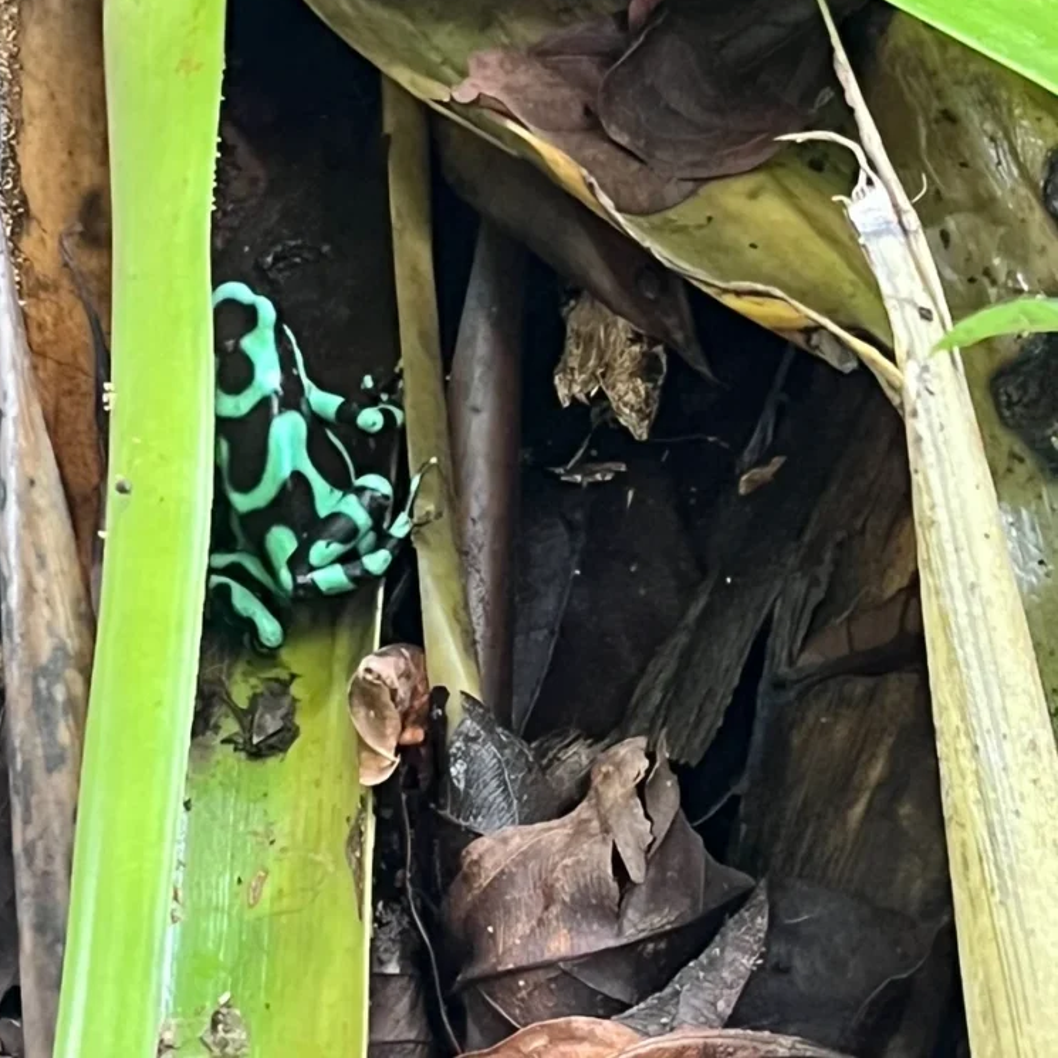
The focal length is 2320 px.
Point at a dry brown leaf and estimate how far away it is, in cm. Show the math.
Position in the image: (587, 901)
Opposite edges: (459, 991), (686, 822)
Apparent span = √((686 - 459)² + (991 - 822)²) = 283 px
Actual span ≈ 2.7 cm
Distance from the camera = focal length · actual span / apparent span = 2320 · 2.7 / 283 = 22.1 cm
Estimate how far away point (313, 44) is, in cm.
25.9
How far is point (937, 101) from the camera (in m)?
0.23
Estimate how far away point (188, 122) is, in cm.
22.5
